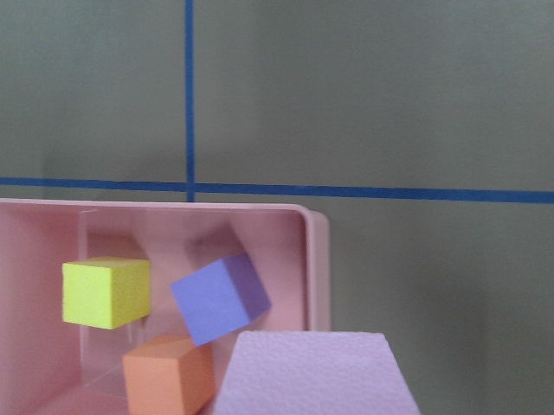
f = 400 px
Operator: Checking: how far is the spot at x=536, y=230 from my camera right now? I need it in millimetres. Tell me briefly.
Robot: I'd estimate 328 millimeters.
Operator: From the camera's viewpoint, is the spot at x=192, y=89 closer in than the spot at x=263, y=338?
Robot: No.
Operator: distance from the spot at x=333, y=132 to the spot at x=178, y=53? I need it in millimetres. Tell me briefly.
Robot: Around 193 millimeters.
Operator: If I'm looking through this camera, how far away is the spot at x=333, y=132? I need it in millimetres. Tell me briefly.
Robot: Maybe 379 millimeters.
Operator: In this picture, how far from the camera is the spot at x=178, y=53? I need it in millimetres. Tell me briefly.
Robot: Roughly 431 millimeters.
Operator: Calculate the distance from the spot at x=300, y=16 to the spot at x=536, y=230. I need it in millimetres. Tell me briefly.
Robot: They're about 285 millimeters apart.
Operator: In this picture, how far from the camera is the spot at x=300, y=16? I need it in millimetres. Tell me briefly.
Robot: 387 millimeters or so.
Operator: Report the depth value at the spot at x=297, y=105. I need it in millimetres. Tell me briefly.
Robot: Approximately 390 millimeters.
